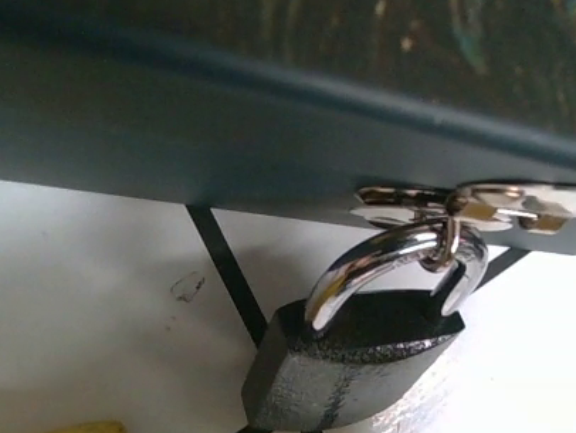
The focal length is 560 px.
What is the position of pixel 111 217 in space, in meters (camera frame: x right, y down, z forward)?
(-0.030, 0.000, 0.098)

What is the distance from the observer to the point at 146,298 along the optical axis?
0.099 meters

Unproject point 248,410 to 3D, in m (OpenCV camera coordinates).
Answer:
(-0.007, 0.035, 0.100)

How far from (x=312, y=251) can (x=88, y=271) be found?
0.041 meters

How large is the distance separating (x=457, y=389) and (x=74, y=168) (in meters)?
0.091

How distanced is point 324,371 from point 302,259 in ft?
0.096

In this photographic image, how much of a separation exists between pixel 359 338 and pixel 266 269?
1.10 inches

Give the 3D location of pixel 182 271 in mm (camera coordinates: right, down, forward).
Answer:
(-19, 10, 102)

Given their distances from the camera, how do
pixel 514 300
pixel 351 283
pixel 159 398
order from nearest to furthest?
pixel 351 283
pixel 159 398
pixel 514 300

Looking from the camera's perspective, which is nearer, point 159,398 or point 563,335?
point 159,398

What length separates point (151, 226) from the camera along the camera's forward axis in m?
0.100

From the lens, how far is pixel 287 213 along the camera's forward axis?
0.340 feet

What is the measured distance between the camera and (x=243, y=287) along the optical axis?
105mm

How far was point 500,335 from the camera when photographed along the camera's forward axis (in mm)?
127

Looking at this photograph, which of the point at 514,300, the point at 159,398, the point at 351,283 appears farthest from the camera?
the point at 514,300

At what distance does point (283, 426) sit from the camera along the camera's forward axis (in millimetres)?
99

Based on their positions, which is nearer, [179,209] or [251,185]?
[251,185]

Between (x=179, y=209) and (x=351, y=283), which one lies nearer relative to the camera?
(x=351, y=283)

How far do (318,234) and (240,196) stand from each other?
2.8 cm

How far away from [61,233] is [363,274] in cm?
5.1

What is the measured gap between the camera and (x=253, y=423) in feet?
0.325

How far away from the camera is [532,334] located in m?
0.131

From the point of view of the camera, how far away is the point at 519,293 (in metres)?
0.131
